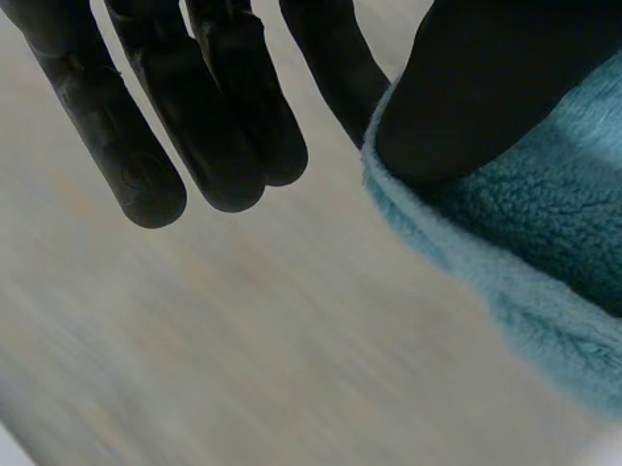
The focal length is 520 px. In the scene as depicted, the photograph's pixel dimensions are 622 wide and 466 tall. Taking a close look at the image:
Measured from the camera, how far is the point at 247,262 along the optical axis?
0.57 metres

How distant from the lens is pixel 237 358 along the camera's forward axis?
564 mm

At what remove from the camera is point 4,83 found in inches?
22.86

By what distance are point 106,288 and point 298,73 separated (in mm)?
324

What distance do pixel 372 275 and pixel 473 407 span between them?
175 millimetres

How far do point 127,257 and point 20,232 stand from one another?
12.8 centimetres

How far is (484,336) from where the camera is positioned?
564 millimetres

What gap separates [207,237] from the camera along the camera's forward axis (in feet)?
1.87

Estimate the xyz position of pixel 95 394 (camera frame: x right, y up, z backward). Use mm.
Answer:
(-237, -178, -562)

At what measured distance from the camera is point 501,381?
0.56 m

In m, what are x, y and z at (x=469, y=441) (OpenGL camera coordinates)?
(0.167, -0.221, -0.559)

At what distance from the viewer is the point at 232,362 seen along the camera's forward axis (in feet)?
1.85

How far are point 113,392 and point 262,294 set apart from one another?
196 mm

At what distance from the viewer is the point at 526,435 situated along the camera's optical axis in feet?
1.83

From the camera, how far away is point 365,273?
568 millimetres

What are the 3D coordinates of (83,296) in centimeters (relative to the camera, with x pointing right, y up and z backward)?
(-25.3, -7.1, -56.7)

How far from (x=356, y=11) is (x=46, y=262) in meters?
0.45

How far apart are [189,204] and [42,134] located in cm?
19.1
